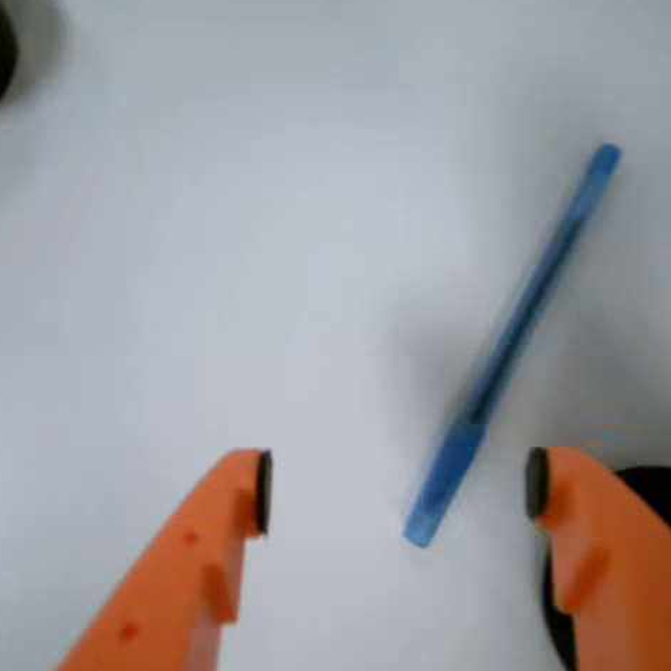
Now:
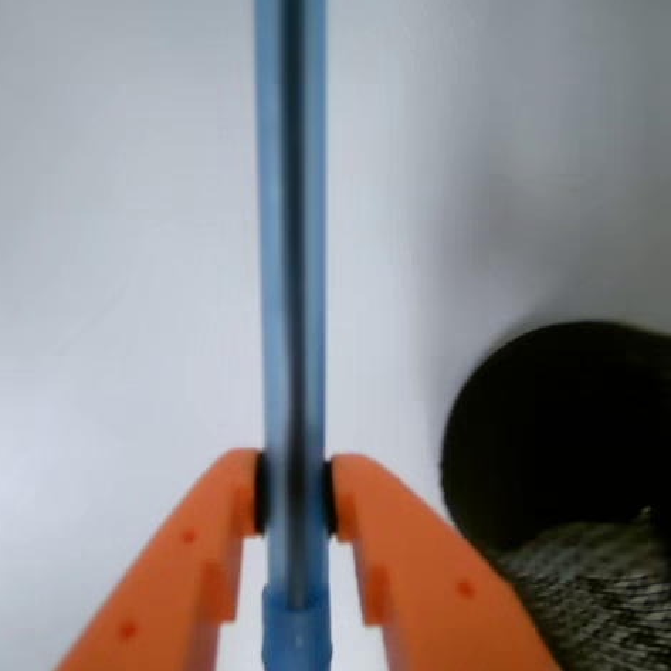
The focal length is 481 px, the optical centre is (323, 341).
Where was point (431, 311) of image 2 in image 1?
[544, 425]
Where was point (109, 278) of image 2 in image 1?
[262, 339]
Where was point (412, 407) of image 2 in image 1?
[512, 518]
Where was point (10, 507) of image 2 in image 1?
[91, 563]
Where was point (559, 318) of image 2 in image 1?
[651, 452]
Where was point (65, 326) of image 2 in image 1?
[207, 378]
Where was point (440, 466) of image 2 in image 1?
[529, 584]
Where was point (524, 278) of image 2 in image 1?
[626, 409]
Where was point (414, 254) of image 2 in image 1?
[537, 369]
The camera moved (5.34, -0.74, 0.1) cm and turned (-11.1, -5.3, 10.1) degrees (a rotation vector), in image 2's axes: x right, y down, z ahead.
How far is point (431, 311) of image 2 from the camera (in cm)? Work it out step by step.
In image 1: (544, 425)
Lens distortion: small
Corrected for the turn = (544, 425) rotated by (11.1, 5.3, -10.1) degrees = (602, 288)
Parallax in x = 602 - 431 = 171 px
Pixels from centre = 602 - 323 = 279 px
Depth = (focal length * move right - pixels from centre * move ahead) / parallax = (481 * 5.34 - 279 * 0.1) / 171 = (2568.54 - 27.9) / 171 = 2540.64 / 171 = 14.9 cm
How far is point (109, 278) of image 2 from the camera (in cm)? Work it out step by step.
In image 1: (262, 339)
Lens distortion: small
Corrected for the turn = (262, 339) rotated by (11.1, 5.3, -10.1) degrees = (298, 252)
Parallax in x = 298 - 109 = 189 px
Pixels from centre = 298 - 323 = -25 px
Depth = (focal length * move right - pixels from centre * move ahead) / parallax = (481 * 5.34 - (-25) * 0.1) / 189 = (2568.54 - (-2.5)) / 189 = 2571.04 / 189 = 13.6 cm
